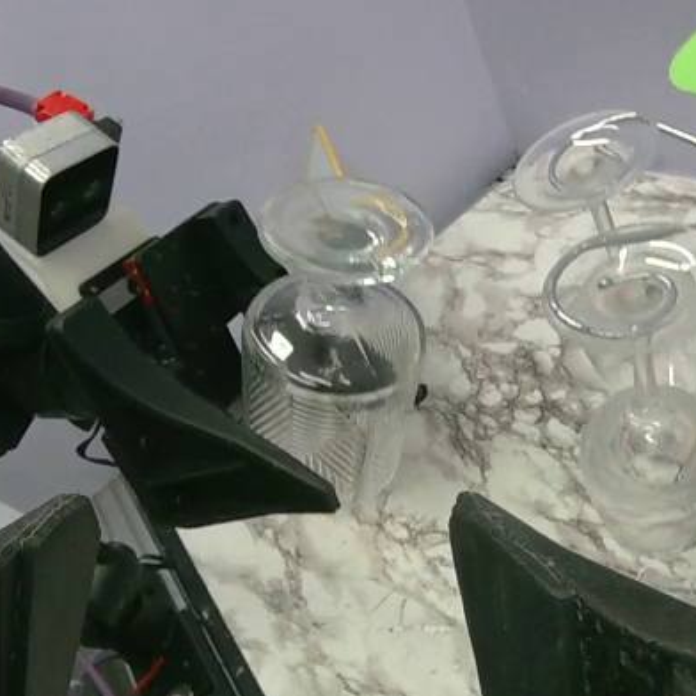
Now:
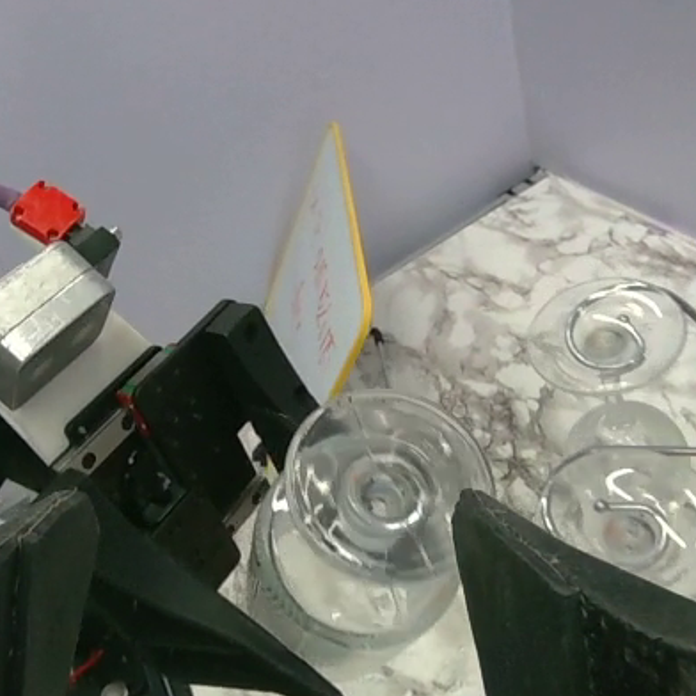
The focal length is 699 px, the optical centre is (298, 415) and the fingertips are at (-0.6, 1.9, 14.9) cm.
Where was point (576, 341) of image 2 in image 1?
[557, 174]
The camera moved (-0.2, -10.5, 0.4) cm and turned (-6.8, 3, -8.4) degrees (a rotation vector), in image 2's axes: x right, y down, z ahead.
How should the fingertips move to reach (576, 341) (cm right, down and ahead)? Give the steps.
Same point in image 1: (557, 174)
Lens distortion: small
Corrected for the turn = (557, 174) rotated by (6.8, -3, 8.4) degrees = (566, 123)
Disparity in y = 123 - 341 = -218 px
Pixels from centre = 123 - 415 = -292 px
Depth = (focal length * move down - pixels from centre * move ahead) / disparity = (699 * (-10.5) - (-292) * 0.4) / (-218) = (-7339.5 - (-116.8)) / (-218) = -7222.7 / (-218) = 33.1 cm
Right of the camera = (x - centre x) * depth / focal length = (576 - 298) * 33.1 / 699 = 13.2 cm
Down from the camera = (y - centre y) * depth / focal length = (341 - 415) * 33.1 / 699 = -3.5 cm
From the fingertips = (right, down, depth) - fingertips = (13.2, -3.5, 33.1) - (-0.6, 1.9, 14.9) = (13.8, -5.4, 18.2) cm
Between the fingers? no
